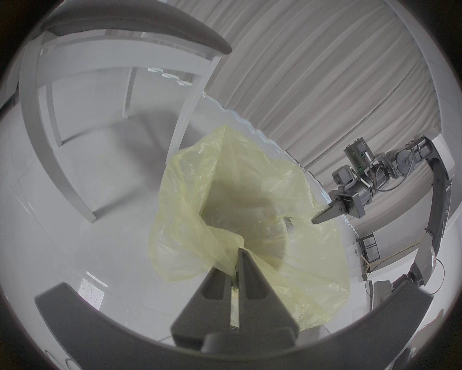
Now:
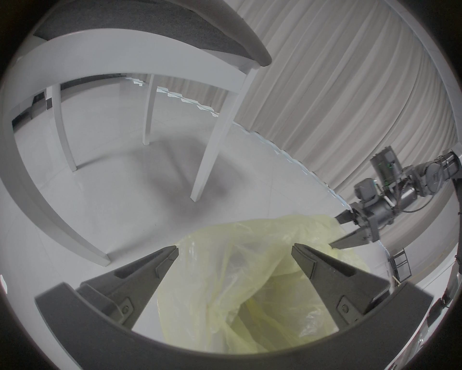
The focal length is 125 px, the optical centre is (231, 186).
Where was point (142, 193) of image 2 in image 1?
[122, 160]
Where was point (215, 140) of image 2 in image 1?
[185, 112]
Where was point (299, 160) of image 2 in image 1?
[273, 139]
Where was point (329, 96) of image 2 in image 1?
[307, 81]
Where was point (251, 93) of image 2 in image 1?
[230, 72]
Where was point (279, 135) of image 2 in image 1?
[255, 114]
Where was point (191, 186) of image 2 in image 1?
[166, 154]
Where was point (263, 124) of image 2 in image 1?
[240, 102]
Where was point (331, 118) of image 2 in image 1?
[307, 103]
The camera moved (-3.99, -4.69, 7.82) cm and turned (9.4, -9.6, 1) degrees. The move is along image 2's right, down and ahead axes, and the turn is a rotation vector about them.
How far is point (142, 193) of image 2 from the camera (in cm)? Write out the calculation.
Match in image 1: (122, 160)
Lens distortion: too large to triangulate
Estimated depth ≈ 35.6 cm
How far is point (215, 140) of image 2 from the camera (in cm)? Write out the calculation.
Match in image 1: (185, 112)
Lens distortion: too large to triangulate
Estimated depth ≈ 28.1 cm
